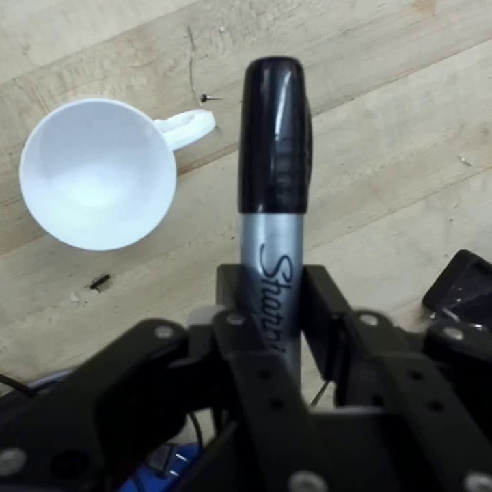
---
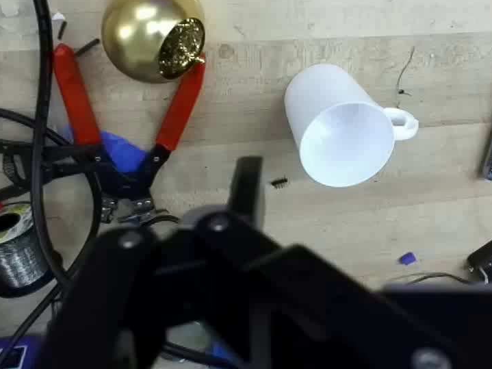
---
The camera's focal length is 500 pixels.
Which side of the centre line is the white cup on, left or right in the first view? left
